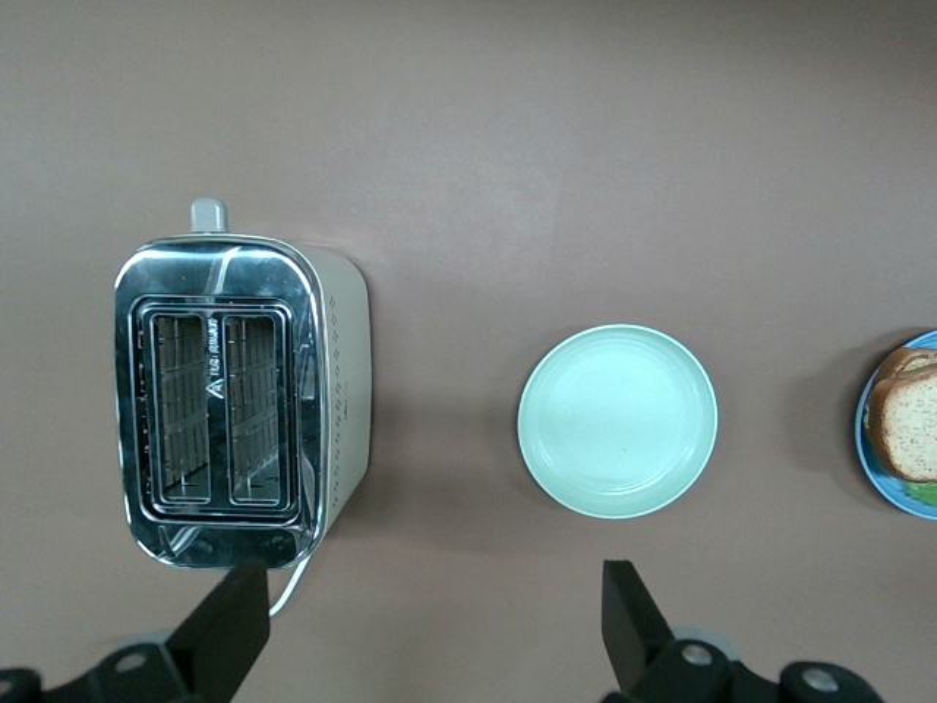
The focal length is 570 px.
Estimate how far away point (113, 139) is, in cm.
56.4
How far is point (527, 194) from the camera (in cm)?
56.2
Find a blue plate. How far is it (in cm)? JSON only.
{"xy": [889, 484], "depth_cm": 57.5}
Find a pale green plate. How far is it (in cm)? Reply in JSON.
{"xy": [617, 416], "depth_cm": 58.4}
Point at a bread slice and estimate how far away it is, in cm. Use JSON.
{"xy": [902, 402], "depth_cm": 52.2}
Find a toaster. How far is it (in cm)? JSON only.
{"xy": [242, 330], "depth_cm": 42.5}
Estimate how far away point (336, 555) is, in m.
0.62
